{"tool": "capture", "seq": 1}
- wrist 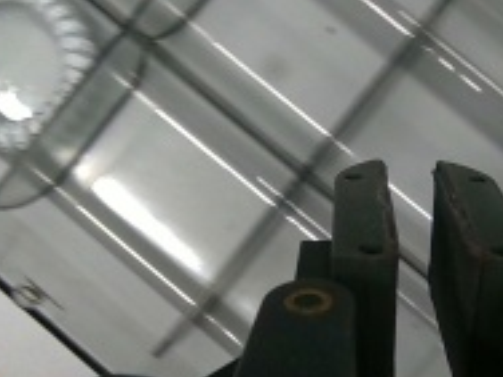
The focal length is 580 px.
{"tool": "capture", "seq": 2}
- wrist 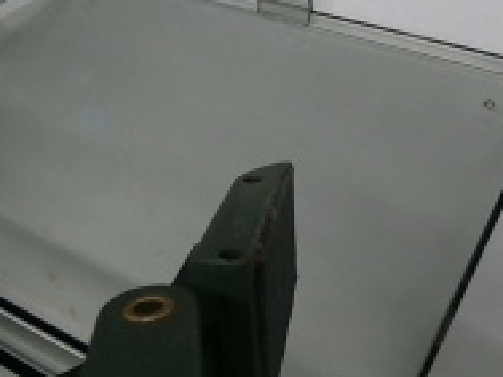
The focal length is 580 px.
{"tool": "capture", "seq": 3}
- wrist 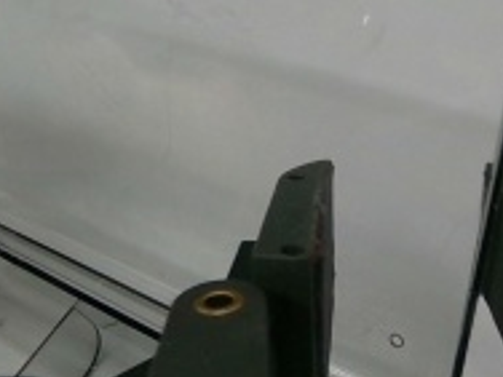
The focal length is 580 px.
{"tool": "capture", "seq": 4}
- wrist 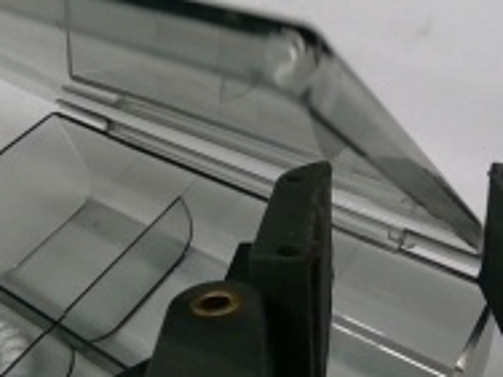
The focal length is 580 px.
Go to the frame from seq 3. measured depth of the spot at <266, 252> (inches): 3.1
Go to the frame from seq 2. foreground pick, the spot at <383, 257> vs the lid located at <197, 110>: spot at <383, 257>
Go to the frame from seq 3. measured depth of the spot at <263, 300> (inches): 2.9
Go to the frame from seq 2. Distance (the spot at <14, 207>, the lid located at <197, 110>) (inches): 2.5
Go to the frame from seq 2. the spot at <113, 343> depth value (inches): 2.6
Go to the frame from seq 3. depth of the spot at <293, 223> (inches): 3.4
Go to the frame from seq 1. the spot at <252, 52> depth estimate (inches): 6.8
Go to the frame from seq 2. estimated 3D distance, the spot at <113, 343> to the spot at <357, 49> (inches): 5.4
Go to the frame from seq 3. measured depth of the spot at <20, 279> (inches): 9.3
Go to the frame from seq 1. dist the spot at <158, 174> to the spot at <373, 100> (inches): 2.6
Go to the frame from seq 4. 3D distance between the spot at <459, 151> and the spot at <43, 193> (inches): 6.6
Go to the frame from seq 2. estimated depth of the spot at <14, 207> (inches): 7.6
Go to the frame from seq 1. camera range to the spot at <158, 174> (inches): 7.0
